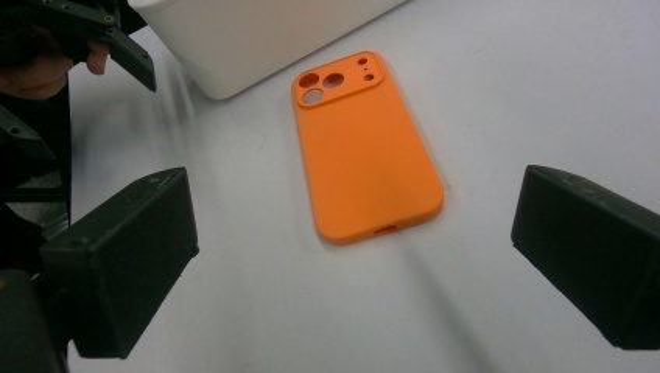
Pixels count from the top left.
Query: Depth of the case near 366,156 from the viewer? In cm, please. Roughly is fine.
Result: Roughly 21 cm from the viewpoint.
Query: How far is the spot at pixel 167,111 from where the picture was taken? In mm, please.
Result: The spot at pixel 167,111 sits about 312 mm away.
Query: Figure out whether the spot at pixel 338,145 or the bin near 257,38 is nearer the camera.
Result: That would be the spot at pixel 338,145.
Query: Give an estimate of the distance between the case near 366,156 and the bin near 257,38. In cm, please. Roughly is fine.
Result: ~13 cm
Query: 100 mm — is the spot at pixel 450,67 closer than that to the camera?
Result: no
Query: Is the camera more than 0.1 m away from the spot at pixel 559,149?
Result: yes
